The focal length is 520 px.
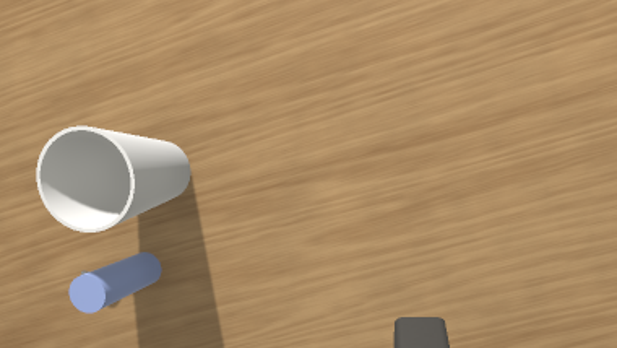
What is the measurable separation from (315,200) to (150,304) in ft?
0.655

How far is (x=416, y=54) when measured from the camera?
0.443 meters

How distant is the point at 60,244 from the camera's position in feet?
1.806

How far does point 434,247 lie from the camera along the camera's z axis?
0.450m

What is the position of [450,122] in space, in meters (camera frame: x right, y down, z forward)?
(0.125, -0.044, 0.439)

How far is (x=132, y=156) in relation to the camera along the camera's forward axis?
1.337 ft

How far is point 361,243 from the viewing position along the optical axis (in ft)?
1.536

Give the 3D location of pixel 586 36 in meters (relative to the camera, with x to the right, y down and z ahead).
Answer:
(0.230, -0.114, 0.404)

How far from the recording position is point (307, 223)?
48.0 cm

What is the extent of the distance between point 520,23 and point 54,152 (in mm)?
385

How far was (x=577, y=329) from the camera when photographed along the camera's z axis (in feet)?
1.381

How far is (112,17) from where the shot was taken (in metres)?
0.516
